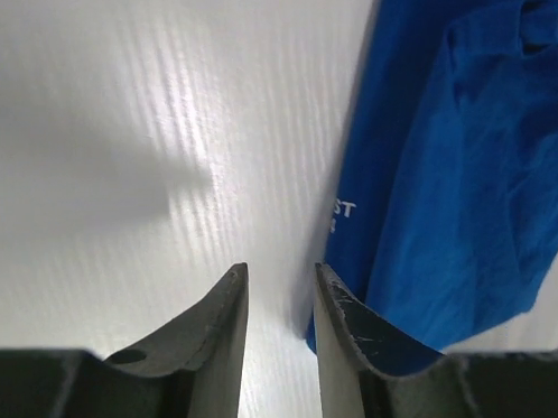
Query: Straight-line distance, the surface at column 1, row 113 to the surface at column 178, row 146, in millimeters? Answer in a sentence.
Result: The surface at column 178, row 146 lies at a distance from the surface at column 1, row 113 of about 52 mm.
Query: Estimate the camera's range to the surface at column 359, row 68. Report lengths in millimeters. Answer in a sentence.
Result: The range from the camera to the surface at column 359, row 68 is 181 mm.
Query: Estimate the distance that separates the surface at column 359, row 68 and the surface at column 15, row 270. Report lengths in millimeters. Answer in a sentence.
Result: The segment joining the surface at column 359, row 68 and the surface at column 15, row 270 has a length of 145 mm.
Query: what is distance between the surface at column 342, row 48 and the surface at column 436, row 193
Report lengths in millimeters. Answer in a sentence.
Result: The actual distance between the surface at column 342, row 48 and the surface at column 436, row 193 is close to 86 mm.
